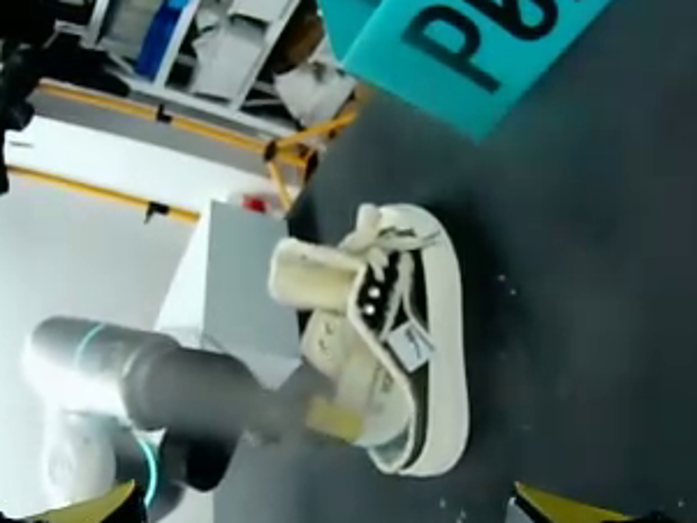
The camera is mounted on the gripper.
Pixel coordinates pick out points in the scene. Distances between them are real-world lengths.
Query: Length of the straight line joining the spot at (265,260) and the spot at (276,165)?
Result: 184.3 cm
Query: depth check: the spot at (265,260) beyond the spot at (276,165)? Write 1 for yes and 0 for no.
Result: 0
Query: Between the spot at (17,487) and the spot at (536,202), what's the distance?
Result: 175.9 cm
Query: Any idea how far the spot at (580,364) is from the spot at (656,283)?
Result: 7.4 cm
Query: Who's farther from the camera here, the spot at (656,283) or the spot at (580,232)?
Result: the spot at (580,232)
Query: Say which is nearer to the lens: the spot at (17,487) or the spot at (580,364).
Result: the spot at (580,364)
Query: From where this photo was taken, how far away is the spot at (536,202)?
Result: 36.5 cm
